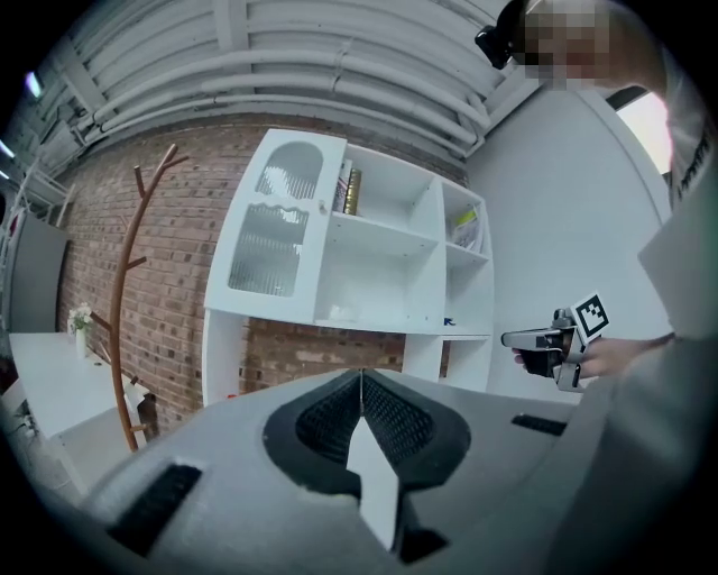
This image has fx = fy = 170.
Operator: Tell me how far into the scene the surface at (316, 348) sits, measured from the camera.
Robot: The surface at (316, 348) sits about 71.6 cm away.
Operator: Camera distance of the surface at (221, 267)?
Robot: Maybe 37.3 cm.
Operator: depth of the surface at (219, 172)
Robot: Estimated at 68.7 cm.
